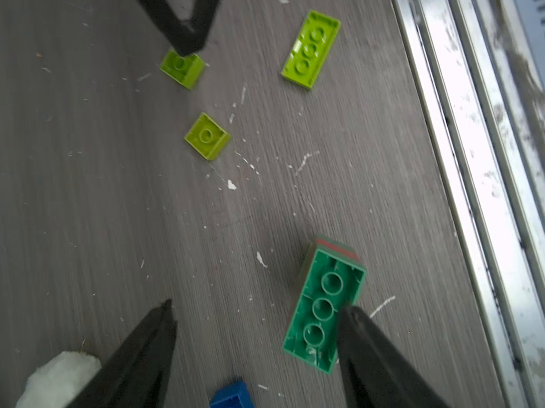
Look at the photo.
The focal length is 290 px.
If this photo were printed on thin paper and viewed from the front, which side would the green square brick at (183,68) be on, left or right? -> left
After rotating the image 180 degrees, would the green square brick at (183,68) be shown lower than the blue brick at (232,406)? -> yes
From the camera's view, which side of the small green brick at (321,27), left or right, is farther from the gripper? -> right
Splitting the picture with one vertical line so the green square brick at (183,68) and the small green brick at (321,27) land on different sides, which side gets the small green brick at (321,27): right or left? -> right
